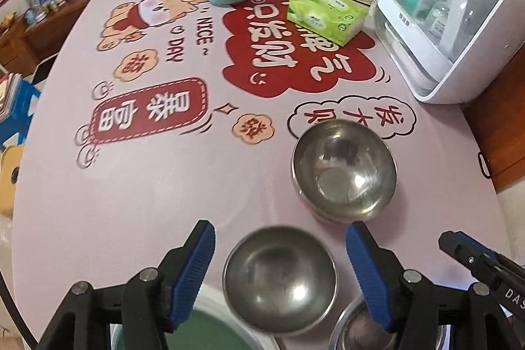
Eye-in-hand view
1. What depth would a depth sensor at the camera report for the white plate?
about 23.5 centimeters
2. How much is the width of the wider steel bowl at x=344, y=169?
about 11.8 centimeters
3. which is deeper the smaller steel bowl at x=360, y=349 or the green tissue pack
the green tissue pack
